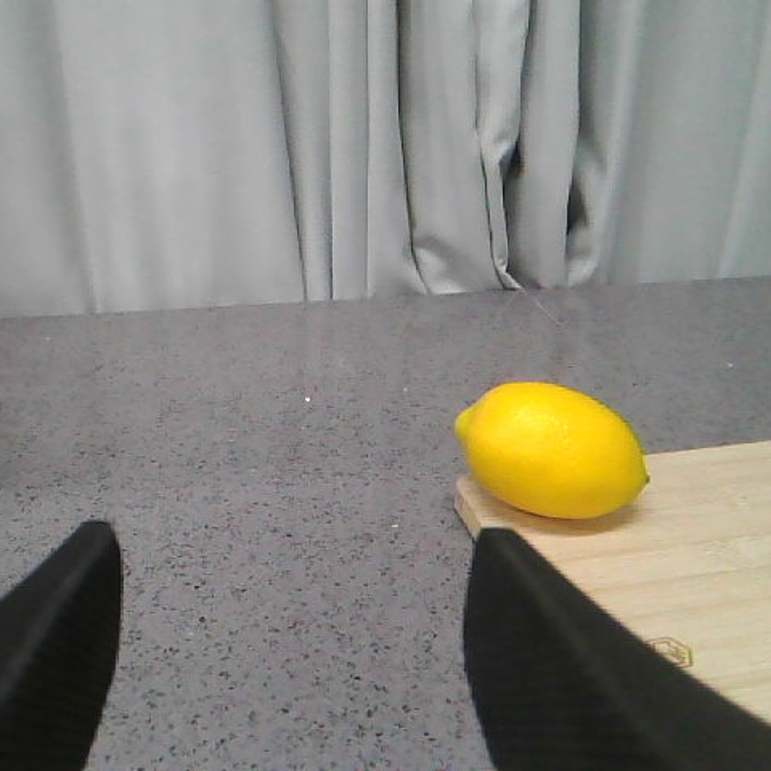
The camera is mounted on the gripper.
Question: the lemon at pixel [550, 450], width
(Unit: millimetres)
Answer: About 62 millimetres.

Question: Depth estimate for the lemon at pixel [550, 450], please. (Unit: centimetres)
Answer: About 36.6 centimetres.

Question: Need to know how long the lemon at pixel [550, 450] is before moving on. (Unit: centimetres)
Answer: About 9.3 centimetres.

